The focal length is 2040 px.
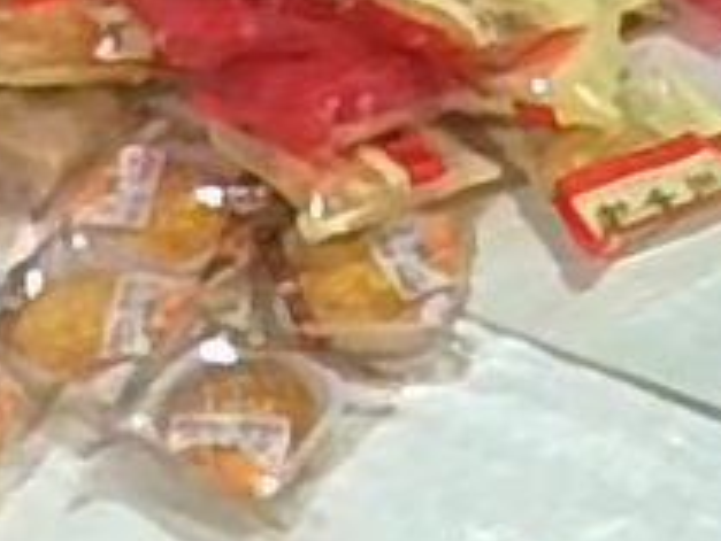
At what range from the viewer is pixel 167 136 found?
1.109 m

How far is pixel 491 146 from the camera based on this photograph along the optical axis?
1.092 metres

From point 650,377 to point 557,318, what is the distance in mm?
58

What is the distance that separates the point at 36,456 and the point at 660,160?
0.361 meters

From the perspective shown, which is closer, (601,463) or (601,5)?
(601,463)

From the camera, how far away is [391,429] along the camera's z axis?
3.292 ft

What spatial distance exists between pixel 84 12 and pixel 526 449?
0.353m

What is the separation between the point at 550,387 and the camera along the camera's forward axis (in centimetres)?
101.8

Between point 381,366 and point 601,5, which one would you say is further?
point 601,5

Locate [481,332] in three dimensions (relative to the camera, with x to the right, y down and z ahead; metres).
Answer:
(0.062, 0.032, 1.050)

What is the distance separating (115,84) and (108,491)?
252 mm

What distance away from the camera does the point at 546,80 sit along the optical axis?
43.78 inches

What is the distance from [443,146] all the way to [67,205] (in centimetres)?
19.7

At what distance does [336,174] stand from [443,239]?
0.217 feet

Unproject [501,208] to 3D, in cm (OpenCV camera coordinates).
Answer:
(7.5, -3.3, 108.7)

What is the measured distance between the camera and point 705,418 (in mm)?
997

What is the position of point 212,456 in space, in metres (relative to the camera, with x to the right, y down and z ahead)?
(-0.067, 0.085, 0.952)

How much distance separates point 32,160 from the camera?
1103mm

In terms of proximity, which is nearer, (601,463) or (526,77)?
(601,463)

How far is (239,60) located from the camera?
3.516 ft

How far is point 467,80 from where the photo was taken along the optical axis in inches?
42.75
